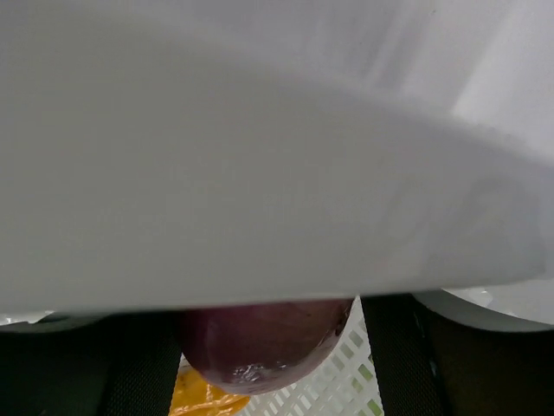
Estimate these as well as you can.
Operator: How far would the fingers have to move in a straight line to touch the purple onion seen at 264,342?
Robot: Something like 6.3 cm.
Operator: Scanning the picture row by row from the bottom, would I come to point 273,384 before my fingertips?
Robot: Yes.
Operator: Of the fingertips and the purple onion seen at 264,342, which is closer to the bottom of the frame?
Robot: The purple onion seen at 264,342 is closer to the bottom edge than the fingertips.
